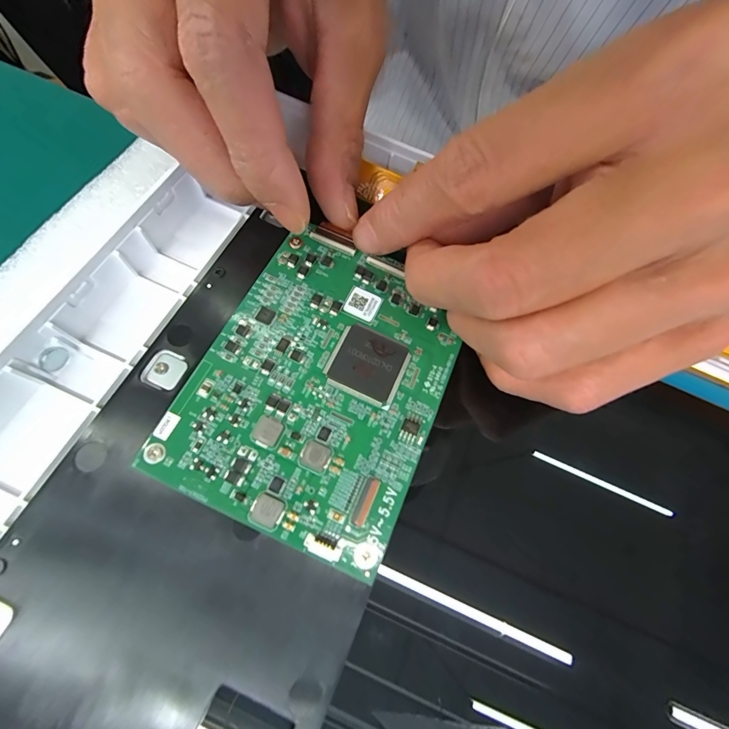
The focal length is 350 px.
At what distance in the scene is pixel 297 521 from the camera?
93 mm

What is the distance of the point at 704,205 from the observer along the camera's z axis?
0.06 meters

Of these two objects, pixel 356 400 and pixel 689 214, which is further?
pixel 356 400

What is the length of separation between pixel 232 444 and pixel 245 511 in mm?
18

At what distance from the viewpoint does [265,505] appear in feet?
0.30

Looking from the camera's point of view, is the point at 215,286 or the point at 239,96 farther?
the point at 215,286

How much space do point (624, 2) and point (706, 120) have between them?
0.13 m

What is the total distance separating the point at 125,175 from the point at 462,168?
0.14m

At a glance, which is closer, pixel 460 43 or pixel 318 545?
pixel 318 545

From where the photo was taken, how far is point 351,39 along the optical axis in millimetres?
110

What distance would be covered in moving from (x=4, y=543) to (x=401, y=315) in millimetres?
122

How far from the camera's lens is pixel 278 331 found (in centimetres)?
11.1

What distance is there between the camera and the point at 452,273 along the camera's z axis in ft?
0.28

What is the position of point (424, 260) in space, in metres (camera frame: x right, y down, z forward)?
(0.017, -0.029, 0.098)

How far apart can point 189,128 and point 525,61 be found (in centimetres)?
18.1

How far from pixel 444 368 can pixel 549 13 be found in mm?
171

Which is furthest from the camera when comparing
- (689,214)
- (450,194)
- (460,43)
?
(460,43)

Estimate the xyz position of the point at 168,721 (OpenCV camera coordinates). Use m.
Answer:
(-0.044, 0.080, 0.080)

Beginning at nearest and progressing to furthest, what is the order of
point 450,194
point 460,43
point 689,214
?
point 689,214
point 450,194
point 460,43

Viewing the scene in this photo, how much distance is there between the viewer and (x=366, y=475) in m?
0.10

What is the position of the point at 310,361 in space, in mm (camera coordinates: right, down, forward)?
(-17, -1, 109)

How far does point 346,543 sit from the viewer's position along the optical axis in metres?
0.09

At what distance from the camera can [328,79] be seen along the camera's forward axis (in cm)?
11.1
